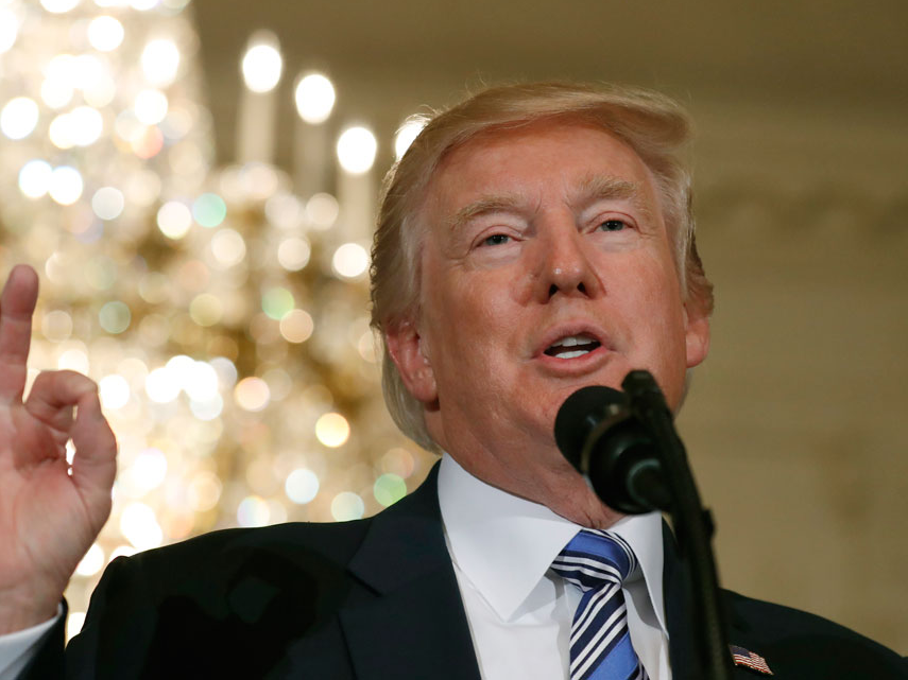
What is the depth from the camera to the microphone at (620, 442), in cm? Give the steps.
Edge pixels: (576, 391), (646, 513)
Real size across the line of sight: about 11.0 cm
Size in pixels = sqrt((646 - 576)^2 + (513 - 391)^2) = 141 px
Focal length: about 2730 px
Depth = focal length * real size / size in pixels = 2730 * 11.0 / 141 = 213.0 cm
